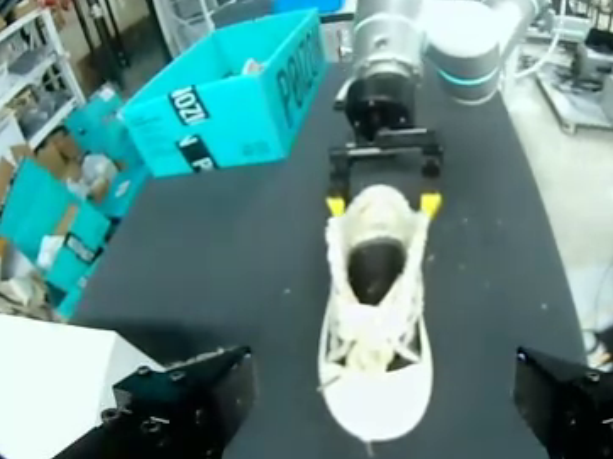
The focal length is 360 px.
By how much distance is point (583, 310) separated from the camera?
82.9 centimetres

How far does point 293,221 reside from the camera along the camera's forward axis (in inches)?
18.53

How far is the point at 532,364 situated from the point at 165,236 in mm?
517

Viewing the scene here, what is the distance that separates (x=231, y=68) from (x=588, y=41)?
225.6cm

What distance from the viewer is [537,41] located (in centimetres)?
223.7

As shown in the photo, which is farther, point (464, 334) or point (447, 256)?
point (447, 256)

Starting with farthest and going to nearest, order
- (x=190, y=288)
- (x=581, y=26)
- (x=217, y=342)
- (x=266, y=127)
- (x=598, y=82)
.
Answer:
1. (x=581, y=26)
2. (x=598, y=82)
3. (x=266, y=127)
4. (x=190, y=288)
5. (x=217, y=342)

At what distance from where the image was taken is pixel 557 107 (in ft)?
5.117

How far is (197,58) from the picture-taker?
78.2cm

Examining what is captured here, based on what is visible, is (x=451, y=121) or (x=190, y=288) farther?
(x=451, y=121)

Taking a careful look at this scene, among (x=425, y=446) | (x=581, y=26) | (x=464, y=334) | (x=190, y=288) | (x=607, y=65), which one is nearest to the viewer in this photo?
(x=425, y=446)

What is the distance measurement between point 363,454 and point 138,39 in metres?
4.348

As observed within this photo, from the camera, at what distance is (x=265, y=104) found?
0.496 m

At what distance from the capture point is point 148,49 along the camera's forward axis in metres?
3.284

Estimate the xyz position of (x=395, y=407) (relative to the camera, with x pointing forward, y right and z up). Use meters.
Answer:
(0.254, 0.065, -0.142)

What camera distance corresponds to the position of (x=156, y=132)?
21.97 inches

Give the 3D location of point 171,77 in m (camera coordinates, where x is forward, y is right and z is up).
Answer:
(0.700, -0.310, 0.326)

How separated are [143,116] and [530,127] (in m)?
1.838

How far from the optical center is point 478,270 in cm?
35.3

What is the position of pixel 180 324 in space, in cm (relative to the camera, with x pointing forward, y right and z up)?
(40.2, -15.5, -11.1)

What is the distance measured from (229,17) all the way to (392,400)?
1786 mm

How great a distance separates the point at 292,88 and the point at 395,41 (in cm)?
25.3

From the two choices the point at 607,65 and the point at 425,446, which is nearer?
the point at 425,446
